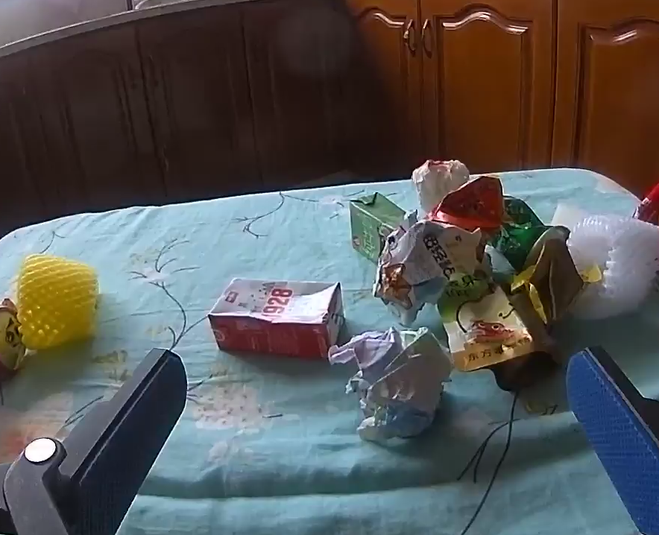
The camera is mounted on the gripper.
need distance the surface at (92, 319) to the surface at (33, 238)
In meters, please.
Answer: Around 0.281 m, point to point.
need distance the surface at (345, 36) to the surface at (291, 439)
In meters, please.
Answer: Around 1.511 m, point to point.
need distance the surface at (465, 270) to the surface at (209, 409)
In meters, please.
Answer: Around 0.195 m, point to point.
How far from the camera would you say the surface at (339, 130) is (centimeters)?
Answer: That's 166.8 cm.
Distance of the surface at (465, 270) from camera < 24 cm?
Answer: No.
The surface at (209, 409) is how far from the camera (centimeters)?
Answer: Looks like 27.3 cm.
